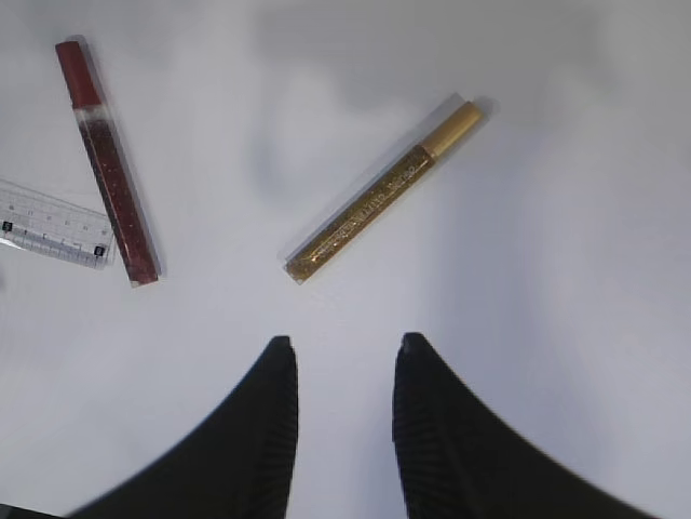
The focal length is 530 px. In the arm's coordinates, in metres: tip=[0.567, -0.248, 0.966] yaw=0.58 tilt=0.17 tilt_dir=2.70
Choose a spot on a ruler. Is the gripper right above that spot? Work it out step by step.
Ruler: at (41, 224)
Where the gripper would land: (364, 200)
Offset right in the image: about -0.180 m
Offset up in the image: about -0.018 m
Image right, in the arm's axes = (cos(yaw), sin(yaw)) = (cos(0.58), sin(0.58)) = (0.836, 0.548)
Image up, in the arm's axes = (-sin(yaw), cos(yaw)) = (-0.548, 0.836)
Move = offset right * image right + offset up * image up = -0.180 * (0.836, 0.548) + (-0.018) * (-0.548, 0.836) = (-0.141, -0.114) m
New position = tip + move = (0.567, -0.248) + (-0.141, -0.114) = (0.426, -0.362) m
Length of the move = sqrt((-0.141)^2 + (-0.114)^2) = 0.181 m
Lined up (within 0.02 m)? 0.181 >= 0.02, so no
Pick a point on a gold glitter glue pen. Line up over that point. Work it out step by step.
Gold glitter glue pen: at (425, 154)
Where the gripper would land: (364, 200)
Offset right in the image: about 0.030 m
Offset up in the image: about 0.024 m
Image right, in the arm's axes = (cos(yaw), sin(yaw)) = (cos(0.58), sin(0.58)) = (0.836, 0.548)
Image up, in the arm's axes = (-sin(yaw), cos(yaw)) = (-0.548, 0.836)
Move = offset right * image right + offset up * image up = 0.030 * (0.836, 0.548) + 0.024 * (-0.548, 0.836) = (0.012, 0.037) m
New position = tip + move = (0.567, -0.248) + (0.012, 0.037) = (0.579, -0.211) m
Length of the move = sqrt(0.012^2 + 0.037^2) = 0.039 m
Already lined up (within 0.02 m)? 0.039 >= 0.02, so no
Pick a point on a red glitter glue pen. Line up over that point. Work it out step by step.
Red glitter glue pen: at (92, 116)
Where the gripper would land: (364, 200)
Offset right in the image: about -0.144 m
Offset up in the image: about 0.041 m
Image right, in the arm's axes = (cos(yaw), sin(yaw)) = (cos(0.58), sin(0.58)) = (0.836, 0.548)
Image up, in the arm's axes = (-sin(yaw), cos(yaw)) = (-0.548, 0.836)
Move = offset right * image right + offset up * image up = -0.144 * (0.836, 0.548) + 0.041 * (-0.548, 0.836) = (-0.143, -0.045) m
New position = tip + move = (0.567, -0.248) + (-0.143, -0.045) = (0.424, -0.293) m
Length of the move = sqrt((-0.143)^2 + (-0.045)^2) = 0.150 m
Already lined up (within 0.02 m)? 0.150 >= 0.02, so no
